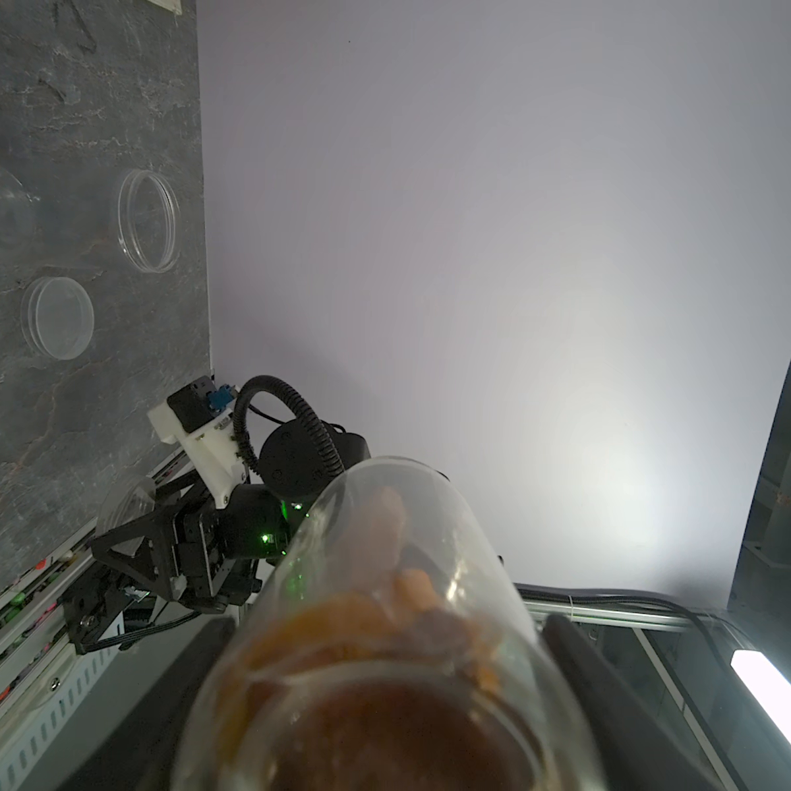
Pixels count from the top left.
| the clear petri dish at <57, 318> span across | 58 millimetres. |
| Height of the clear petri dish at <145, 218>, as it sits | 18 millimetres. |
